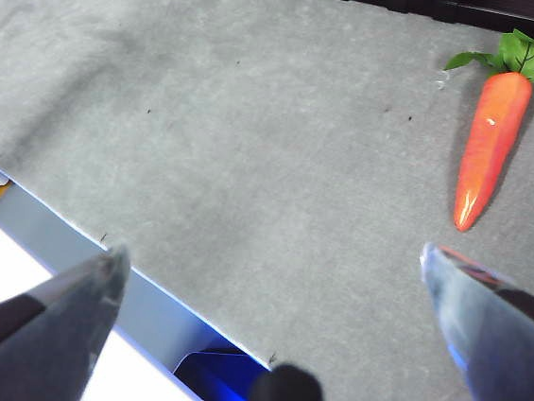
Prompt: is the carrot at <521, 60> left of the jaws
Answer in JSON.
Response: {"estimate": false}

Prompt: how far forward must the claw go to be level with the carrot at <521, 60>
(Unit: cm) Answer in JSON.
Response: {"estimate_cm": 26.7}

